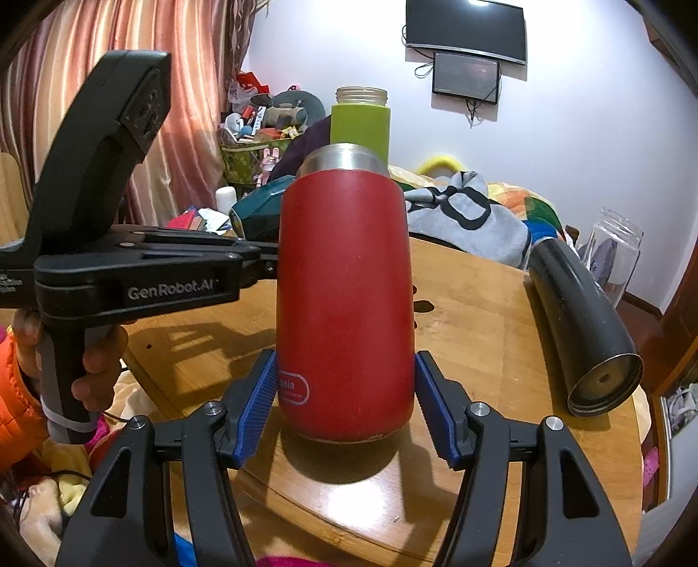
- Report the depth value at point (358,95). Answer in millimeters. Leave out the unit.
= 210
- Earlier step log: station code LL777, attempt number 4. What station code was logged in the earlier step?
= LL777
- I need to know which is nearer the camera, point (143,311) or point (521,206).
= point (143,311)
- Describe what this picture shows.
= Black grippers are holding a red bottle with a silver rim above a wooden table, with other bottles, piled fabric, striped curtains and wall-mounted screens around the room.
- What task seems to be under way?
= Gripping and handling a bottle.
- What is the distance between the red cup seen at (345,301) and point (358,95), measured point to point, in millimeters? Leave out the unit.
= 223
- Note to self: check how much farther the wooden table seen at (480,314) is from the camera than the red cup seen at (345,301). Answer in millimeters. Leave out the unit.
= 117
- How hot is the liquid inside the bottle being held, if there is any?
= The photo can't show the temperature of anything inside the bottle.
